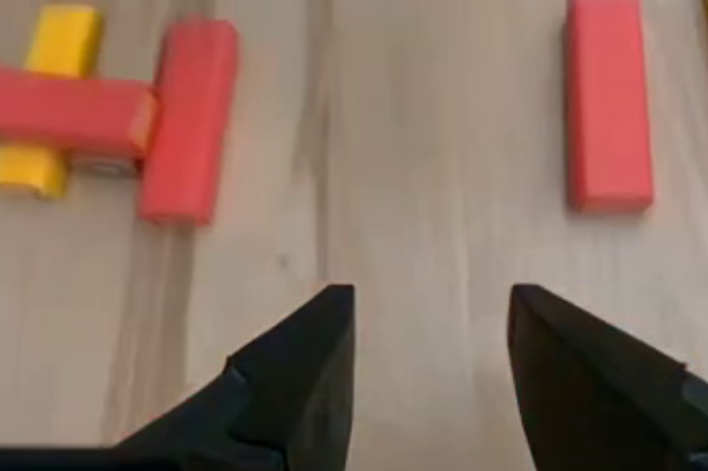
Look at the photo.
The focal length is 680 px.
### Suppose the image is cut in two down the middle and only the right piece is saved. Is the lone red bar in the saved piece?
A. no B. yes
B.

### Which direction in the camera image, right or left, would you advise sending the gripper so it ends up nearer the lone red bar?
A. right B. left
A.

